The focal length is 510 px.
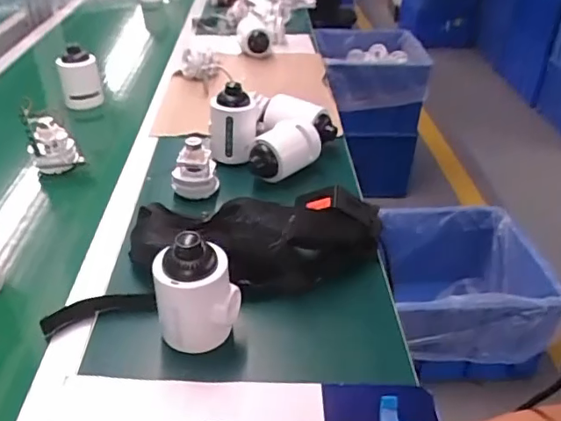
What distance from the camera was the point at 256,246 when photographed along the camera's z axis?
0.62 metres

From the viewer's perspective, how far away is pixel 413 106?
1.71m

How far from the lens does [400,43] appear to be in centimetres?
167.6

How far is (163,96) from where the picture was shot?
3.780 feet

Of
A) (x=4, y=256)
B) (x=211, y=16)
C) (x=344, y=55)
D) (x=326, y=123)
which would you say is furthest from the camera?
(x=344, y=55)

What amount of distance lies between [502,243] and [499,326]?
0.882ft

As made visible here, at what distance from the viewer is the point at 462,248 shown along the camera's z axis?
5.107ft

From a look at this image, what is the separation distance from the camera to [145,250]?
63.9 cm

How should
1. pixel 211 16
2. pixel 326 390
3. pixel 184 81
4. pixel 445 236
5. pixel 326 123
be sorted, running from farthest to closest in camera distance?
pixel 445 236, pixel 211 16, pixel 184 81, pixel 326 123, pixel 326 390

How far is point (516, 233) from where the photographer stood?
4.748 feet

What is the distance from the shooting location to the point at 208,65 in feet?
3.59

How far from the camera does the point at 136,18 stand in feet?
5.59

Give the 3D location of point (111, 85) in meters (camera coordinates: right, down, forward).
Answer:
(-0.750, -0.555, 2.265)

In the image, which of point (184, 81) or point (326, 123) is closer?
point (326, 123)

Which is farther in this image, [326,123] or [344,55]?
[344,55]

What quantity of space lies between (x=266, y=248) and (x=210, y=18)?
95.7 centimetres

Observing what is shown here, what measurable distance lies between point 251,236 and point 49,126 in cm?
40.5

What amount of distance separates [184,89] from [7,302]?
0.64 metres

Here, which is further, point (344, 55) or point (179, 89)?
point (344, 55)

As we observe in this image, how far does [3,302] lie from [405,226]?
1183 mm

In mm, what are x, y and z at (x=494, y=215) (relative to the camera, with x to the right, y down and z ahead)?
(618, 15, 1500)

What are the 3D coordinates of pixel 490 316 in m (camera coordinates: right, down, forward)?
(0.505, 0.256, 1.252)

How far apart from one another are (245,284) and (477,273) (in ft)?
4.08
